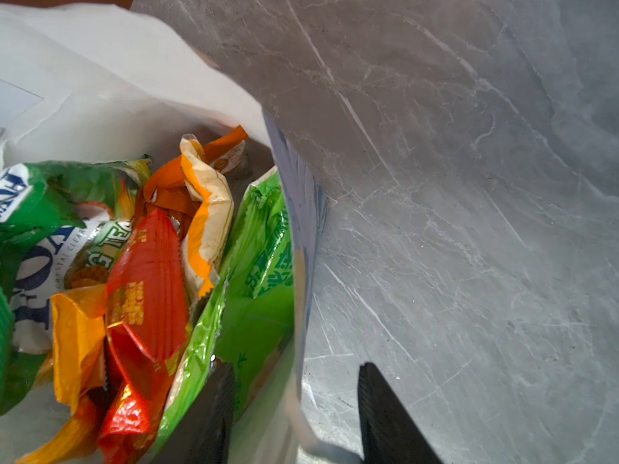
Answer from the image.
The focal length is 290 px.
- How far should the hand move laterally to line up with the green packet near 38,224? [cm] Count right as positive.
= -11.7
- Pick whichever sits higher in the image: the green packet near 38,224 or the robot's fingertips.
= the green packet near 38,224
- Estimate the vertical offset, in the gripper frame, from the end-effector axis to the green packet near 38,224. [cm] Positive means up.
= +2.4
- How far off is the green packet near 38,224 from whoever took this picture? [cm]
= 13.2
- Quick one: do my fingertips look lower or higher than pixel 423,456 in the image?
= higher
